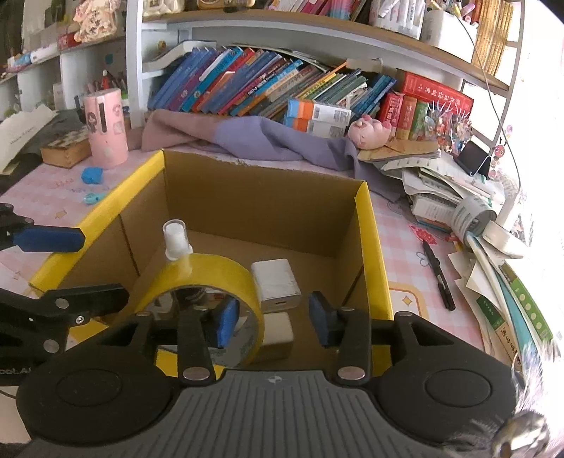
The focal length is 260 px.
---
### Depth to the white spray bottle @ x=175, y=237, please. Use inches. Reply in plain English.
Relative to the camera, the white spray bottle @ x=175, y=237 sits at a depth of 7.0 inches.

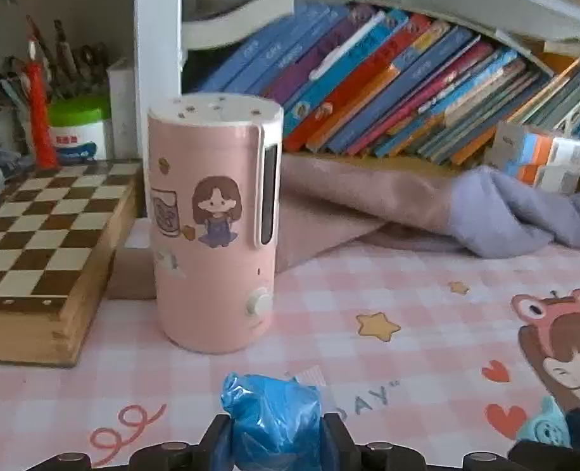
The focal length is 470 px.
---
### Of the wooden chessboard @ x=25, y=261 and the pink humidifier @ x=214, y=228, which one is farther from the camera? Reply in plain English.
Of the pink humidifier @ x=214, y=228 and the wooden chessboard @ x=25, y=261, the camera is farther from the wooden chessboard.

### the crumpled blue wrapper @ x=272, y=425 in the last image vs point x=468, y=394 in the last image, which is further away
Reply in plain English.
When the crumpled blue wrapper @ x=272, y=425 in the last image and point x=468, y=394 in the last image are compared by camera distance, the farther is point x=468, y=394 in the last image.

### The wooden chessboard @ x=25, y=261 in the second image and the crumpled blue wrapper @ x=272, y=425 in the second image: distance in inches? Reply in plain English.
From the wooden chessboard @ x=25, y=261 in the second image to the crumpled blue wrapper @ x=272, y=425 in the second image it is 11.2 inches.

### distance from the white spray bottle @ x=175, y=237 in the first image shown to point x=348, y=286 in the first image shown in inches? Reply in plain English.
distance from the white spray bottle @ x=175, y=237 in the first image shown to point x=348, y=286 in the first image shown is roughly 6.4 inches

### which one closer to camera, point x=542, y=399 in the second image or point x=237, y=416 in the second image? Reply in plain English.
Measured from the camera, the closer of point x=542, y=399 in the second image and point x=237, y=416 in the second image is point x=237, y=416 in the second image.

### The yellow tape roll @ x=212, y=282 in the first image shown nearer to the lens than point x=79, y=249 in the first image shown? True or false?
true

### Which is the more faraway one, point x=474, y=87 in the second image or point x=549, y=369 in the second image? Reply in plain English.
Of point x=474, y=87 in the second image and point x=549, y=369 in the second image, the camera is farther from point x=474, y=87 in the second image.

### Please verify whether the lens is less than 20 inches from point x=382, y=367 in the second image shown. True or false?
true

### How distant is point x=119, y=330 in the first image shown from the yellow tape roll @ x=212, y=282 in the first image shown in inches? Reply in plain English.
The distance separating the yellow tape roll @ x=212, y=282 in the first image shown and point x=119, y=330 in the first image shown is roughly 2.9 inches.

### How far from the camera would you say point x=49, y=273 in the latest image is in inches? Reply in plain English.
The photo places point x=49, y=273 in the latest image at a depth of 12.2 inches.

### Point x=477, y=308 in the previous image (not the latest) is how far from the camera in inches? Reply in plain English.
The distance between the lens and point x=477, y=308 in the previous image (not the latest) is 11.0 inches.

